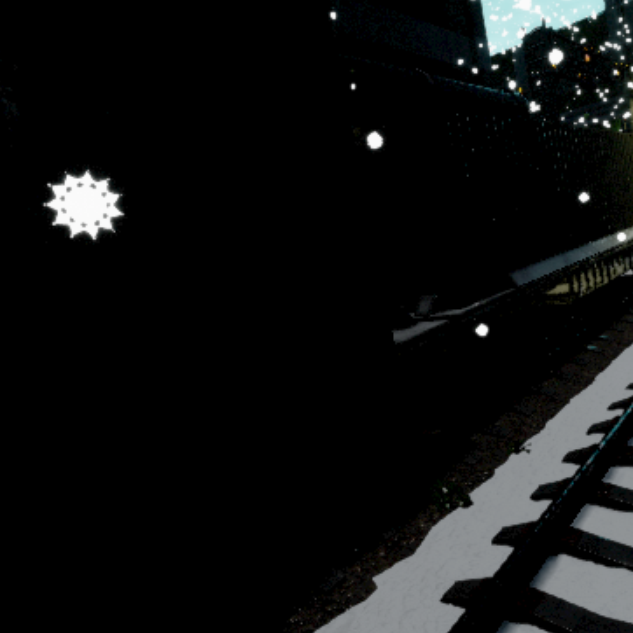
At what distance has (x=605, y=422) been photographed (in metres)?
5.80

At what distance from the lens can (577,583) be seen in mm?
3531

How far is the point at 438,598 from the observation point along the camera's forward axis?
12.5 ft

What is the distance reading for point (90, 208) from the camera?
112 centimetres

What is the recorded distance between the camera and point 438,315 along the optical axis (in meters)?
6.87

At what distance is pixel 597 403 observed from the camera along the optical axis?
22.3ft

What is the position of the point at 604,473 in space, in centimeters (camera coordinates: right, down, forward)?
(258, 140, 465)

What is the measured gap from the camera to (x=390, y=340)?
5398 millimetres

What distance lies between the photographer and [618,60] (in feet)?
111

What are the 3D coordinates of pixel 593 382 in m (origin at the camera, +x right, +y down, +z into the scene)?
(4.18, 0.98, 7.86)

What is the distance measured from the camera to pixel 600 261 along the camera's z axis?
10.8m
